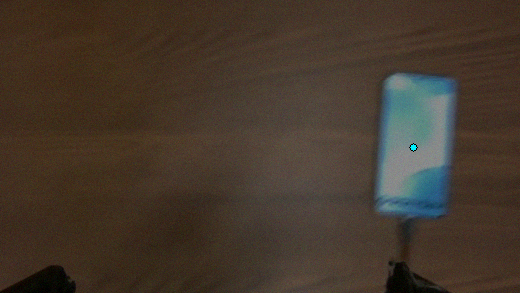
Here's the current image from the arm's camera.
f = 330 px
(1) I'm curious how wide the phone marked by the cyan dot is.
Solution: About 3.4 inches.
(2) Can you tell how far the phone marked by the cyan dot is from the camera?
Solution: About 14.8 inches.
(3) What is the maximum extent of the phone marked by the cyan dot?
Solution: About 6.5 inches.
